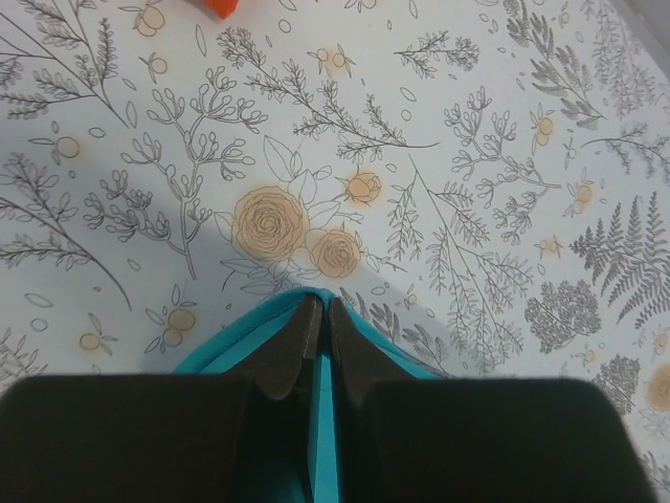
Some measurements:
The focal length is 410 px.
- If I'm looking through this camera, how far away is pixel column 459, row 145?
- 9.6 in.
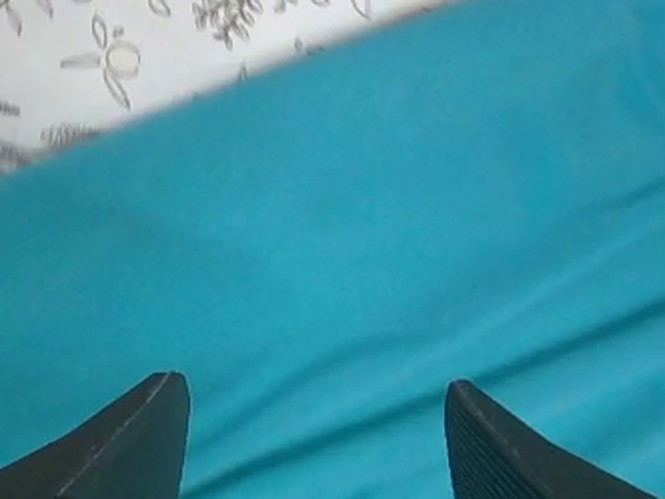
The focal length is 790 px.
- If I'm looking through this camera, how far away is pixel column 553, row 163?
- 9.7 in.
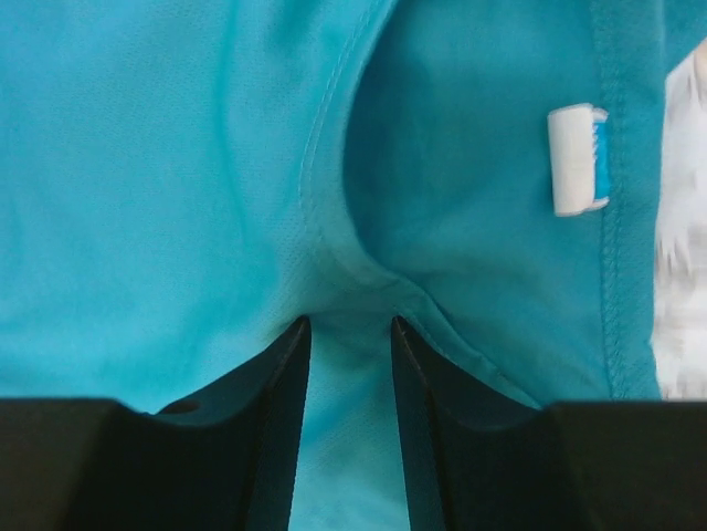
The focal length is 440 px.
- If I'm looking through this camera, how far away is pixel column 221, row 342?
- 6.2 in.
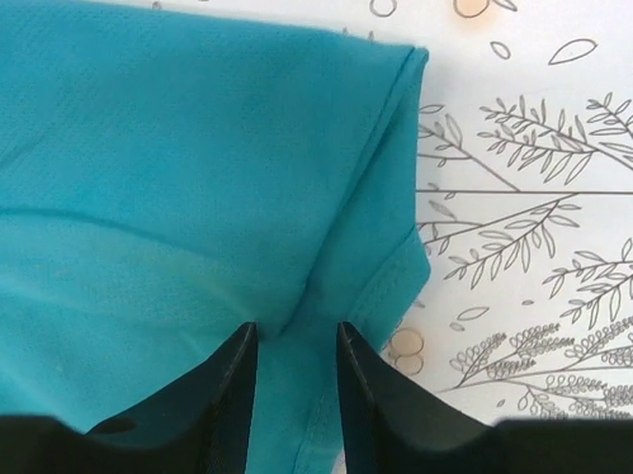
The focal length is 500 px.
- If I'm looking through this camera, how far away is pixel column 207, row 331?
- 6.3 in.
